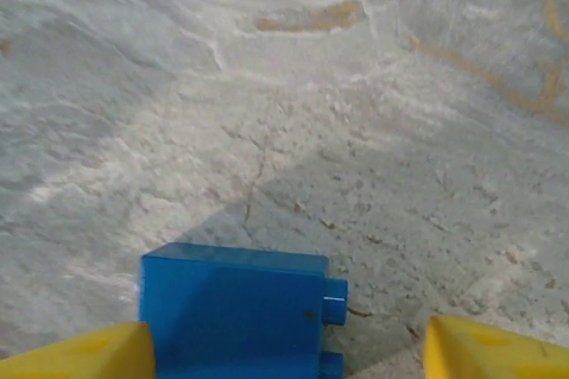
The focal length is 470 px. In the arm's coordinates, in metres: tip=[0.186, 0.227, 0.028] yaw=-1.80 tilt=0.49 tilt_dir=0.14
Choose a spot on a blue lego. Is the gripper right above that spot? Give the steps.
Blue lego: at (235, 334)
Where the gripper would land: (289, 342)
Error right in the picture ≈ -0.010 m
Error up in the picture ≈ 0.003 m
Picture right, in the arm's axes = (cos(yaw), sin(yaw)) = (cos(-1.80), sin(-1.80)) = (-0.227, -0.974)
Picture up, in the arm's axes = (-sin(yaw), cos(yaw)) = (0.974, -0.227)
Move = error right * picture right + error up * picture up = -0.010 * (-0.227, -0.974) + 0.003 * (0.974, -0.227) = (0.005, 0.009) m
New position = tip + move = (0.186, 0.227) + (0.005, 0.009) = (0.191, 0.236) m
Distance to move = sqrt(0.005^2 + 0.009^2) = 0.010 m
Lined up (within 0.02 m)? 0.010 < 0.02, so yes
